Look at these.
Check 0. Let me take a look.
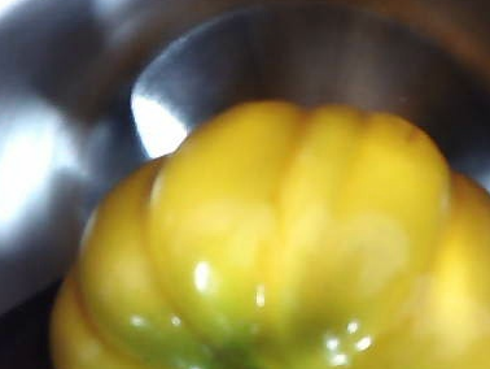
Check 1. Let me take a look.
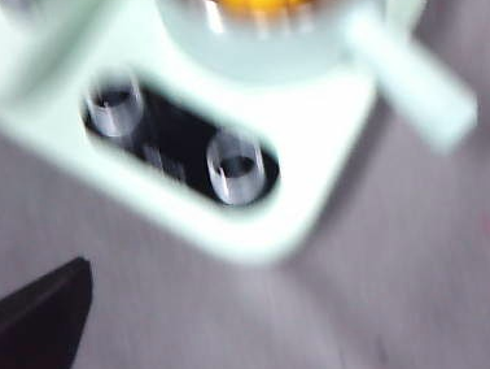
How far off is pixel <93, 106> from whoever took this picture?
36.1 cm
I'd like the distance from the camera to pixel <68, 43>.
37.8 cm
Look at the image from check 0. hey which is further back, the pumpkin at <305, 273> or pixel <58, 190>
pixel <58, 190>
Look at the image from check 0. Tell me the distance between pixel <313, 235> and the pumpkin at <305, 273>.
0.5 cm
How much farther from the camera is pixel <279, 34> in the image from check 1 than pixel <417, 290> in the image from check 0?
22.4 cm
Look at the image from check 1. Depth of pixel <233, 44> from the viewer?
31.6 cm
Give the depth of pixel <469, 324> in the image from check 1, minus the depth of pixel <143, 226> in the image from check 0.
29.1 cm
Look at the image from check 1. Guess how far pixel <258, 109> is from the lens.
37.1 cm
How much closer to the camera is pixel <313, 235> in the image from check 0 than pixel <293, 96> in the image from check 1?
29.5 cm
